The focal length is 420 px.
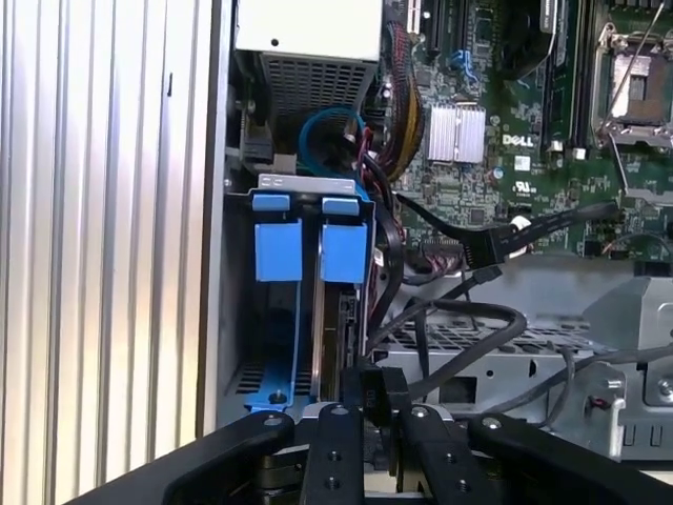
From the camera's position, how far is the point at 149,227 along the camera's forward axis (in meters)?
0.333

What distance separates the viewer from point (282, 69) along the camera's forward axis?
0.629 ft

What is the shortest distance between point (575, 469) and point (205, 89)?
344 mm

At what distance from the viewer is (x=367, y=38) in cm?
17.8

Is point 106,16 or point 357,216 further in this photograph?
point 106,16

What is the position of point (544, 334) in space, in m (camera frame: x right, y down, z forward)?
(0.165, 0.061, 0.329)

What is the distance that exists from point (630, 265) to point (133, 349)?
0.429 m

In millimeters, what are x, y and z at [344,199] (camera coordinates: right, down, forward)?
(3, -26, 191)

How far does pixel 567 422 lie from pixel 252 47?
0.261m

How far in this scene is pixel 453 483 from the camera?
7.8 cm

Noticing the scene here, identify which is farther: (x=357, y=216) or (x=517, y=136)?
(x=517, y=136)

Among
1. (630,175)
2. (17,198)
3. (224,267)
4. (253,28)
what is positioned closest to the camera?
(253,28)

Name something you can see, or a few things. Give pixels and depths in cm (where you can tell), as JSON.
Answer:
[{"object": "disk", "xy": [339, 337], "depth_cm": 19.8}, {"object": "perforated metal cage", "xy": [473, 339]}]

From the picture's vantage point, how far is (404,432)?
10.8 centimetres

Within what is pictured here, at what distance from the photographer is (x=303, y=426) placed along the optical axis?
11.3 cm

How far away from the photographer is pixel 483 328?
0.319 meters

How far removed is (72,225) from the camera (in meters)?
0.328

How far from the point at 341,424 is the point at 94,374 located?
0.307 m
